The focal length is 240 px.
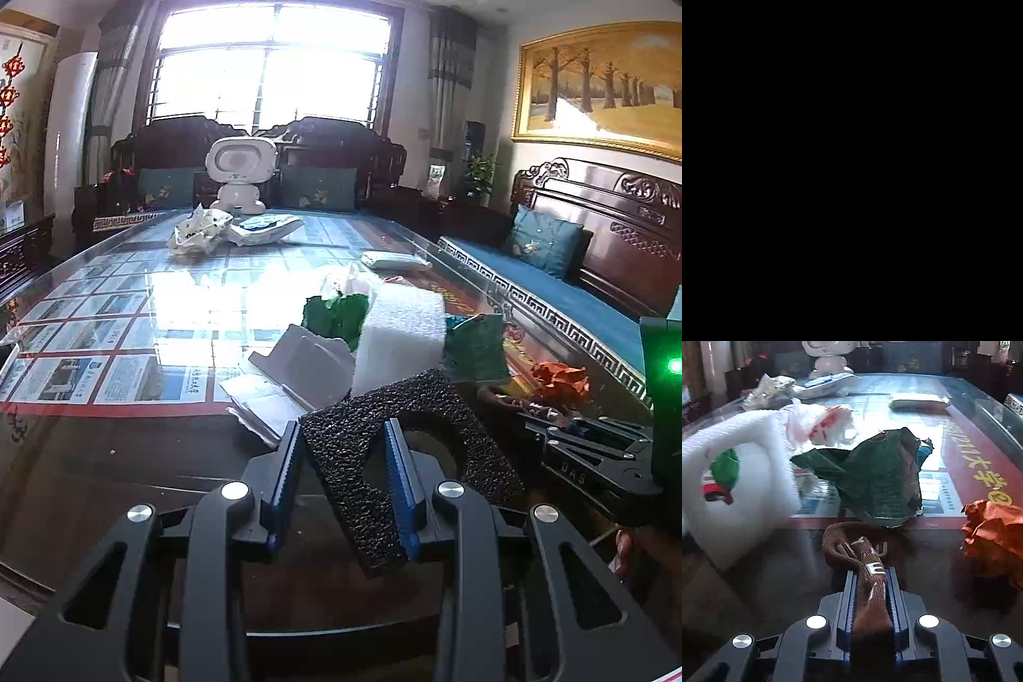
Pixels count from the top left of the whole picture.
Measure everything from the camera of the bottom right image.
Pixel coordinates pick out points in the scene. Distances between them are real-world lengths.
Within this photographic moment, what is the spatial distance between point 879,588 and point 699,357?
9.686 feet

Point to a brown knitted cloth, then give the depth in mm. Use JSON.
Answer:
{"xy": [853, 550], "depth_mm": 134}

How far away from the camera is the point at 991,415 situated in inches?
16.23

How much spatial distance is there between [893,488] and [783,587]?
93 millimetres

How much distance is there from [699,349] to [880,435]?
9.514 ft

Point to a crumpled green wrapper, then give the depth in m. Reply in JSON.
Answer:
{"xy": [877, 484], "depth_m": 0.161}

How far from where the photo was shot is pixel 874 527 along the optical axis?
0.520 ft

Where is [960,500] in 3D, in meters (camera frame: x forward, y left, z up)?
(0.189, -0.091, 0.010)

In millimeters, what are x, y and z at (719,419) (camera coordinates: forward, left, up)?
(562, 372, 255)

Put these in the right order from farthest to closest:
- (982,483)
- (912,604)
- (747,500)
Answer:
1. (982,483)
2. (747,500)
3. (912,604)

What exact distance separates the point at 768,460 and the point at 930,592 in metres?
0.130

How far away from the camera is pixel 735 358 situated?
197.2 centimetres

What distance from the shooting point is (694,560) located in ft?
0.513

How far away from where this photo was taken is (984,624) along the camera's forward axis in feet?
0.336

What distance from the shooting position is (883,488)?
0.523ft

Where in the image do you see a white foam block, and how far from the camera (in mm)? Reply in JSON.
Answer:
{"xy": [732, 484], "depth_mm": 133}

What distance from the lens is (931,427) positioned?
33.8 centimetres

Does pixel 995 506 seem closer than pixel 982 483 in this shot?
Yes

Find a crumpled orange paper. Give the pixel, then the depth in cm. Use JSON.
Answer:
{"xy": [1010, 543], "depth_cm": 10.3}

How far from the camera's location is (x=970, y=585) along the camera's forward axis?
12.3cm

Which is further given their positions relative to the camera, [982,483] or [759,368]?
[759,368]
